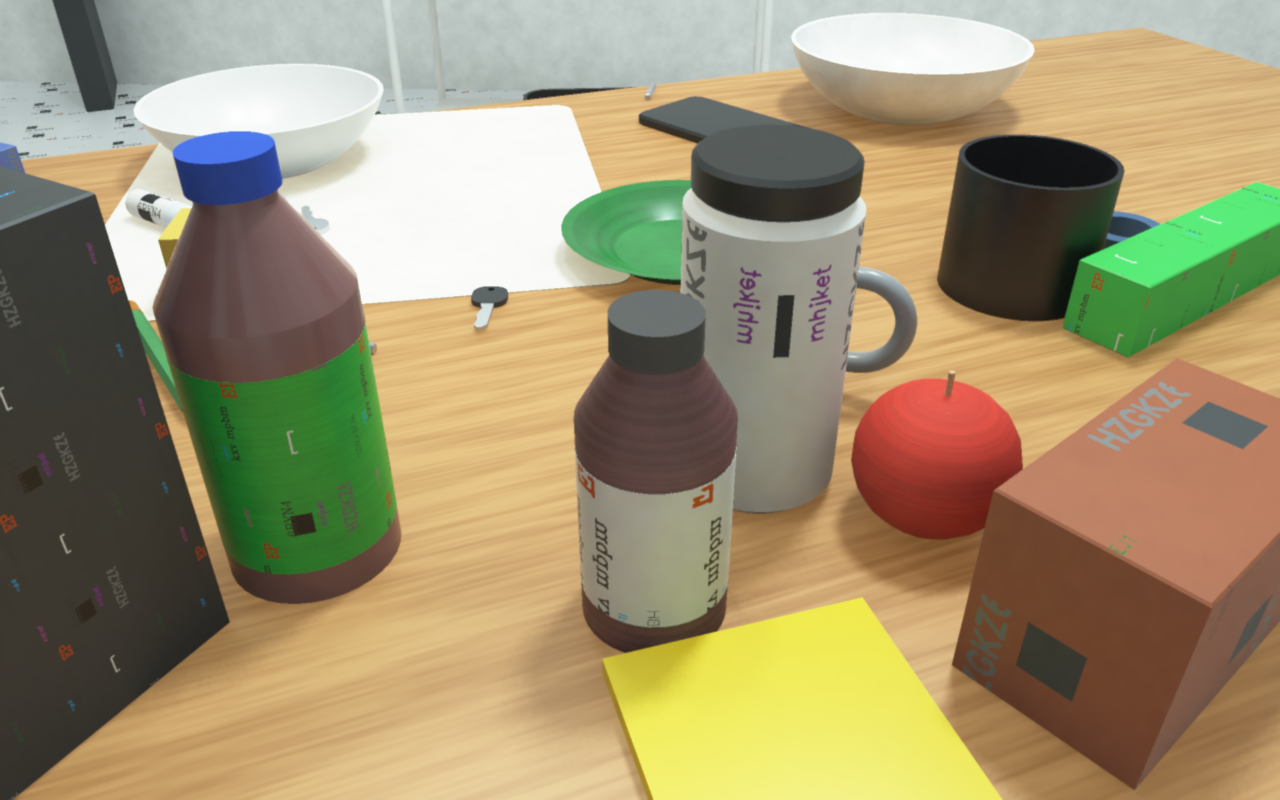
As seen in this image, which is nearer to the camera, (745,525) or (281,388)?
(281,388)

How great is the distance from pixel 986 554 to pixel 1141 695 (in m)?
0.058

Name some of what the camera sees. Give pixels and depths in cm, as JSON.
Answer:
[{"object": "jar", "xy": [776, 296], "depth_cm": 35.7}, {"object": "mug", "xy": [1024, 226], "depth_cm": 52.7}]

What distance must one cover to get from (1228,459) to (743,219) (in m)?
0.173

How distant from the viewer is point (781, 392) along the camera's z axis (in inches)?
14.93

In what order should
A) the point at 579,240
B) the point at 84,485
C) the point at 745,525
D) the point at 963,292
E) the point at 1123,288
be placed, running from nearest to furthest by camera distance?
1. the point at 84,485
2. the point at 745,525
3. the point at 1123,288
4. the point at 963,292
5. the point at 579,240

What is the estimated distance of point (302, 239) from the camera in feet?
1.072

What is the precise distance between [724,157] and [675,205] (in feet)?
1.022

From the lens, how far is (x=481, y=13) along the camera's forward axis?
10.242ft

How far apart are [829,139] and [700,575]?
0.165 m

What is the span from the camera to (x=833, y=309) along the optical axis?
0.368 m

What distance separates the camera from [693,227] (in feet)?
1.190

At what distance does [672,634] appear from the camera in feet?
1.144

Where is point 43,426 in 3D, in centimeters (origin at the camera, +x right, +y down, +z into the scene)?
(-16.6, 0.7, 28.2)

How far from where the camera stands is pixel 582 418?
32.1 cm

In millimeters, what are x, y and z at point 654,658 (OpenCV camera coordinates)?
(5, 88, 344)

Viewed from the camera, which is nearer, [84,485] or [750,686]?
[84,485]

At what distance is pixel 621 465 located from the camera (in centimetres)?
31.1
